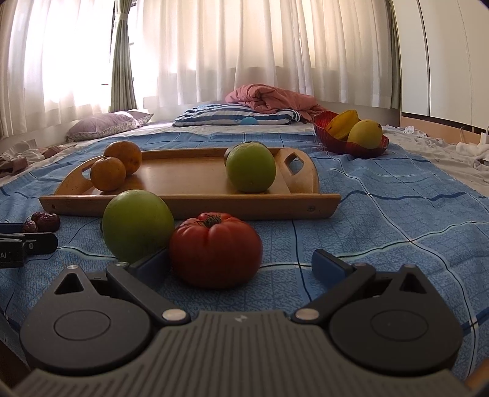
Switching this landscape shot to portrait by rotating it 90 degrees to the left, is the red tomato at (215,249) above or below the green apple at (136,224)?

above

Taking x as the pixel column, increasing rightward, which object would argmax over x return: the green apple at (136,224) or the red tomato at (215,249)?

the red tomato

